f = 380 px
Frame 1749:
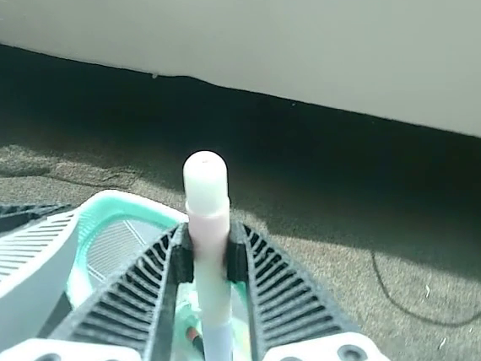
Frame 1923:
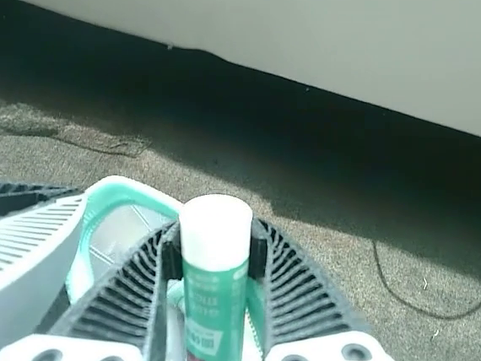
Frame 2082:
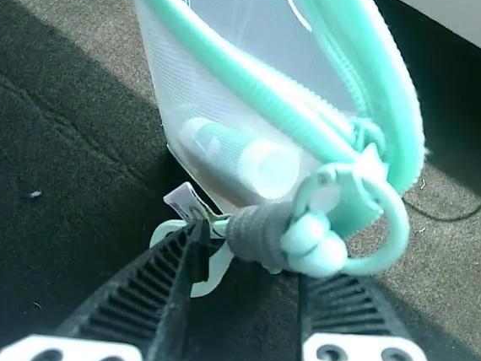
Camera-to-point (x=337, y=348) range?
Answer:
7.8 centimetres
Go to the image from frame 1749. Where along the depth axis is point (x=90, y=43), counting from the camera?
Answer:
45.4 centimetres
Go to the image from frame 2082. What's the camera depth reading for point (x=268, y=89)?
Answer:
9.2 centimetres
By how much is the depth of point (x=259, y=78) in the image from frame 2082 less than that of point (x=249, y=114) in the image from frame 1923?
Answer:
32.0 centimetres
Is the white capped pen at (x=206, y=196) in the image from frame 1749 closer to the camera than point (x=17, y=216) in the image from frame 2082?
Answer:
yes
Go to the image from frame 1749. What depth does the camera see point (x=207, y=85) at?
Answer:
43.8 centimetres
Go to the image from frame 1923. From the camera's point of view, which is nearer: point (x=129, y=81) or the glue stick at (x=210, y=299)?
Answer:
the glue stick at (x=210, y=299)
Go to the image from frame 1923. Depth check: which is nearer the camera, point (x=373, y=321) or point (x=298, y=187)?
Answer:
point (x=373, y=321)
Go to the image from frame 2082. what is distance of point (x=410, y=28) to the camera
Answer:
35.0 centimetres
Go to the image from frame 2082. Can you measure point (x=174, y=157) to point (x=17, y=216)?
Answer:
10.7 centimetres
